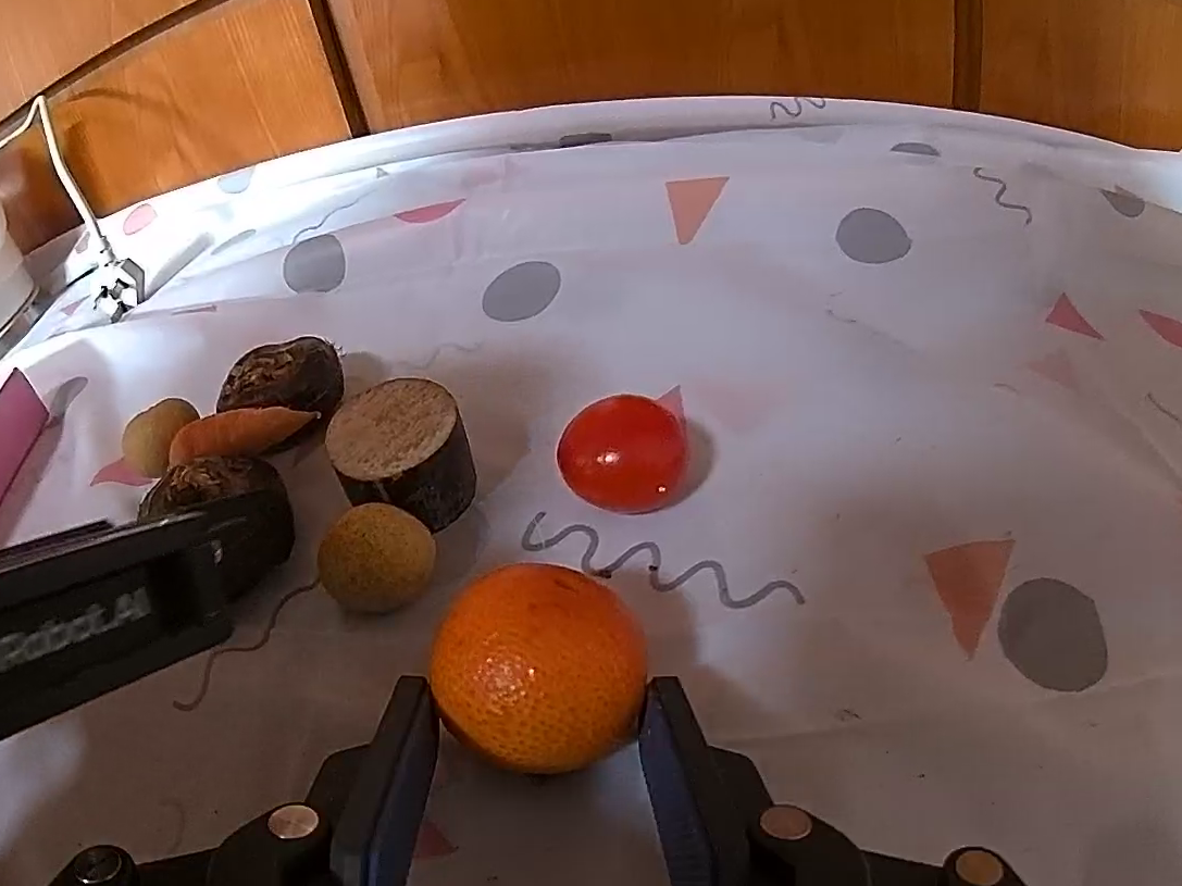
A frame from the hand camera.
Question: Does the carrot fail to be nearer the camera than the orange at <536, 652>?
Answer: yes

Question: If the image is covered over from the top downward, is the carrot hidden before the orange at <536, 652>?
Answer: yes

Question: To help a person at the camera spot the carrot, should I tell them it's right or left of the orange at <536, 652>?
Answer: left

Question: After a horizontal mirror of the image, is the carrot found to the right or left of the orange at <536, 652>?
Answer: right

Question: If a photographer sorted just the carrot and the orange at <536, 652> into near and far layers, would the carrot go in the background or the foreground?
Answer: the background

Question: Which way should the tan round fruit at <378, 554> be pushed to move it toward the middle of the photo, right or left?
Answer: right

